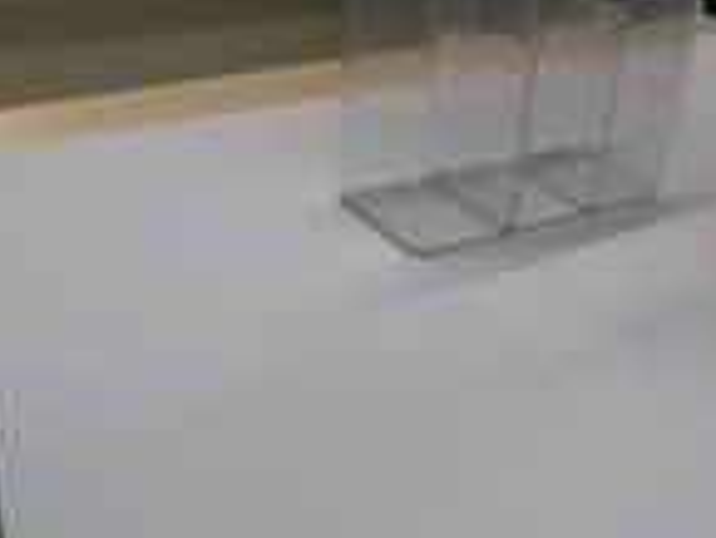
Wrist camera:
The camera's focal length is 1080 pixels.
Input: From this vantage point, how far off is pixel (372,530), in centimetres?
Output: 26 centimetres from the camera.
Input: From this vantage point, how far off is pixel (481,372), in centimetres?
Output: 32 centimetres from the camera.
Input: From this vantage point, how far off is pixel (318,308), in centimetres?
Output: 35 centimetres from the camera.
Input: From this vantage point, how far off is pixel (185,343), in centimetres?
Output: 33 centimetres from the camera.
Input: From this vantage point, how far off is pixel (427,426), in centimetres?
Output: 30 centimetres from the camera.
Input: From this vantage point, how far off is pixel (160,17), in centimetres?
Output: 163 centimetres from the camera.
